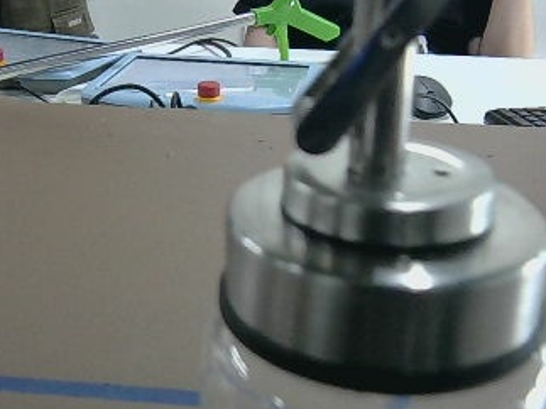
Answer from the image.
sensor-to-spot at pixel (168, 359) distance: 36.2 centimeters
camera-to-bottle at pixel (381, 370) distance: 13.0 centimeters
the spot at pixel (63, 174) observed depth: 55.8 centimeters
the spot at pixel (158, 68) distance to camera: 111.3 centimeters
